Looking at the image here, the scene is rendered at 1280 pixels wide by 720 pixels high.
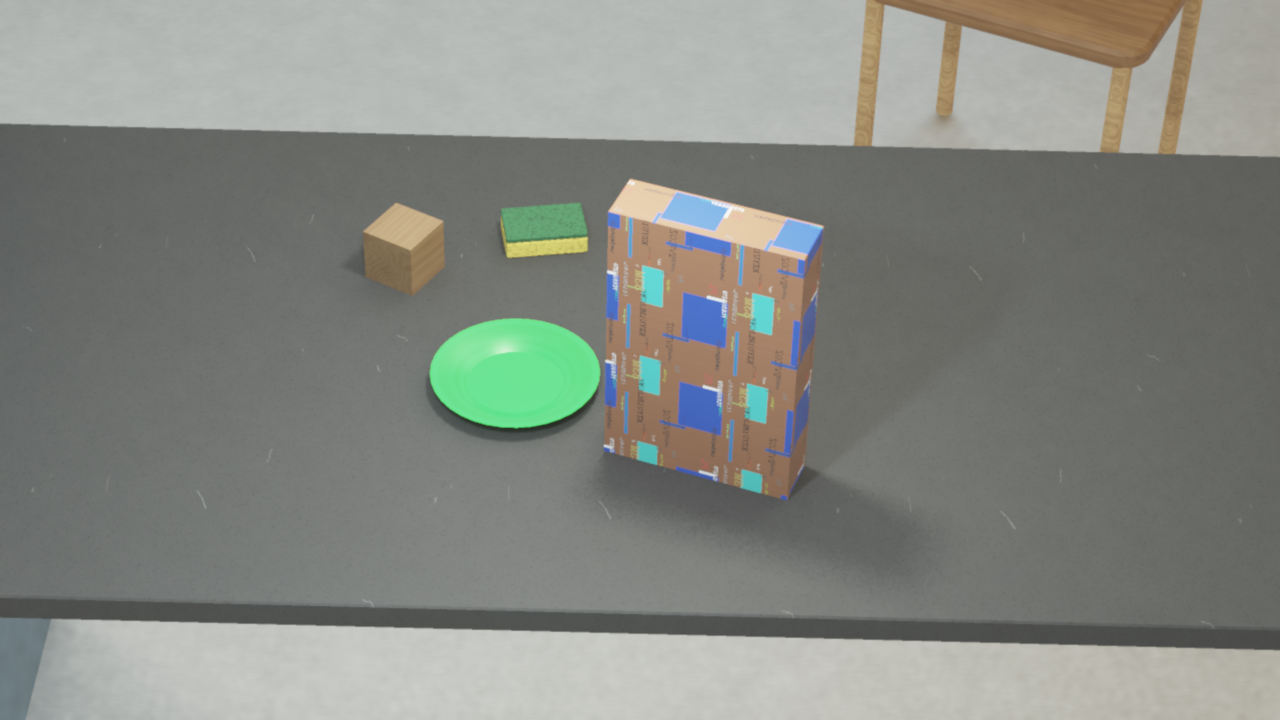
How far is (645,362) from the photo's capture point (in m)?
2.614

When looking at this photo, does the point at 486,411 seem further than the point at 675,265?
Yes

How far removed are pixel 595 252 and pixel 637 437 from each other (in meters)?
0.341

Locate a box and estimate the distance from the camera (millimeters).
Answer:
[710,337], 2565 millimeters

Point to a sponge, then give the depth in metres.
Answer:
(544, 230), 2.940 metres

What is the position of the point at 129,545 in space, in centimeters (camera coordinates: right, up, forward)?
(-48.3, -17.6, 258.7)

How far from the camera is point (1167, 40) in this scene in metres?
4.728

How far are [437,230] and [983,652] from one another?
42.92 inches

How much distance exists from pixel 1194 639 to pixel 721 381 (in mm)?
502

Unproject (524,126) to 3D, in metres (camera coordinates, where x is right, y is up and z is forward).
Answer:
(-0.189, 0.383, 4.485)

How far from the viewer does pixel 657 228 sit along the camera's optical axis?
2.509m

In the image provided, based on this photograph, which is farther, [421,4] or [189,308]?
[421,4]

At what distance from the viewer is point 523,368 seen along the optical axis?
2795mm

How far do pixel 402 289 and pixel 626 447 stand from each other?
351mm

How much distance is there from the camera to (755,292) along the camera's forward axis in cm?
251.2

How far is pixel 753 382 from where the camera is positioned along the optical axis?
8.461ft

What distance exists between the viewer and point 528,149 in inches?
122.09

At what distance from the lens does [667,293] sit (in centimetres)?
255.2
